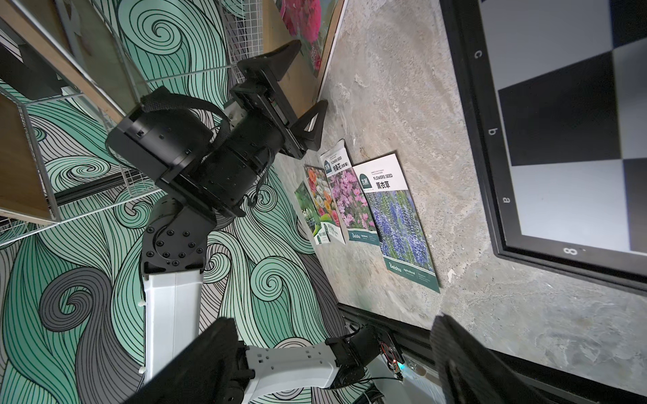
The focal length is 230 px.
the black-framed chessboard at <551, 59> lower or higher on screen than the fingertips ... higher
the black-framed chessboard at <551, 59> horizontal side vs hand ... right
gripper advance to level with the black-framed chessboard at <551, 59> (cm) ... 5.1
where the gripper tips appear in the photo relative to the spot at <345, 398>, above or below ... above
